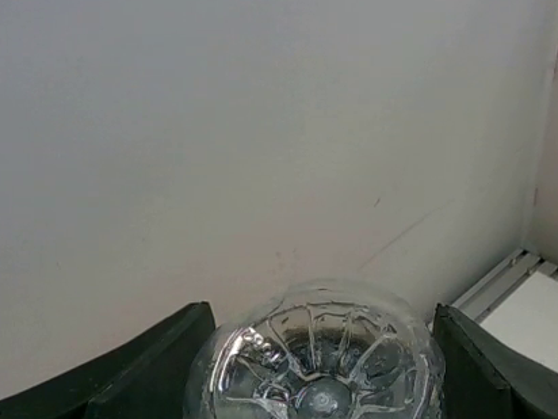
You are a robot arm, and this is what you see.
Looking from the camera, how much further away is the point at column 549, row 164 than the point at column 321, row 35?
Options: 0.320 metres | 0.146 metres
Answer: 0.320 metres
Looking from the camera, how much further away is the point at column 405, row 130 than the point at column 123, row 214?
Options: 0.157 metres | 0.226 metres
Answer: 0.157 metres
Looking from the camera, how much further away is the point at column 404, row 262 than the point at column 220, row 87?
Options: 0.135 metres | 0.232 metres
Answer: 0.232 metres
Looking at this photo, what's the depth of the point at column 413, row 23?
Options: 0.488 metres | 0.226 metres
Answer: 0.488 metres
